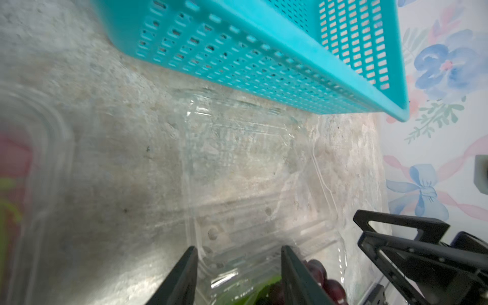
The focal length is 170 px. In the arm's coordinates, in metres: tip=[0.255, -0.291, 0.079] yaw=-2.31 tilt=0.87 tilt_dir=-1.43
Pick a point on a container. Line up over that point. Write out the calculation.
Container: pixel (260, 204)
Spot straight below the gripper: (194, 228)
Gap right in the image ≈ 0.076 m
Gap up in the image ≈ 0.014 m
Image right, in the arm's axes = (cos(yaw), sin(yaw)) = (cos(-2.31), sin(-2.31)) = (-0.674, -0.739)
Image up, in the arm's axes = (-sin(yaw), cos(yaw)) = (0.739, -0.674)
Move = gap right · image right + gap up · image up = 0.076 · (-0.674, -0.739) + 0.014 · (0.739, -0.674) = (-0.041, -0.066) m
New position = tip + move = (0.255, -0.291) + (-0.041, -0.066) = (0.214, -0.357) m
Distance to move = √((-0.041)² + (-0.066)²) = 0.078 m
Lined up before moving (within 0.02 m)? 0.078 ≥ 0.02, so no
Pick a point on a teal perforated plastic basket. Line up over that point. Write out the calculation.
Teal perforated plastic basket: pixel (310, 54)
Spot straight below the gripper: (194, 228)
Gap right in the image ≈ 0.009 m
Gap up in the image ≈ 0.092 m
Image right, in the arm's axes = (cos(yaw), sin(yaw)) = (cos(-2.31), sin(-2.31)) = (-0.674, -0.739)
Image up, in the arm's axes = (-sin(yaw), cos(yaw)) = (0.739, -0.674)
Move = gap right · image right + gap up · image up = 0.009 · (-0.674, -0.739) + 0.092 · (0.739, -0.674) = (0.062, -0.069) m
New position = tip + move = (0.255, -0.291) + (0.062, -0.069) = (0.317, -0.360) m
Distance to move = √(0.062² + (-0.069)²) = 0.093 m
Lined up before moving (within 0.02 m)? 0.093 ≥ 0.02, so no
